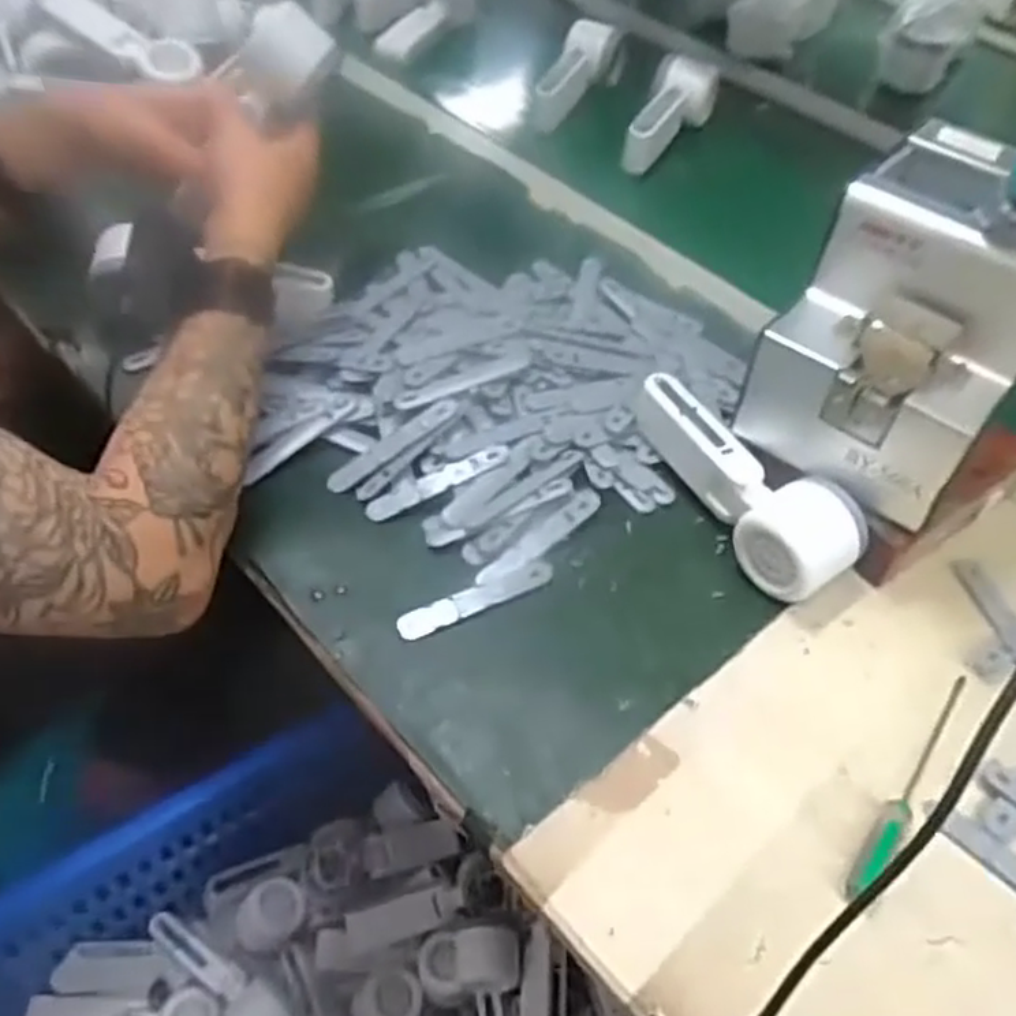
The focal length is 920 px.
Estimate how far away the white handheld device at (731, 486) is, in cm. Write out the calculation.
Edge pixels: (634, 408), (861, 557)
Real size ≈ 16.7 cm
Size in pixels = √((861 - 634)² + (557 - 408)²) = 272 px
Distance = focal length × real size / size in pixels = 920 × 16.7 / 272 = 56.5 cm
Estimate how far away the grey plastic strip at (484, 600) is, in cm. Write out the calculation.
Edge pixels: (398, 632), (552, 567)
Real size ≈ 9.7 cm
Size in pixels = √((552 - 398)² + (632 - 567)²) = 167 px
Distance = focal length × real size / size in pixels = 920 × 9.7 / 167 = 53.4 cm
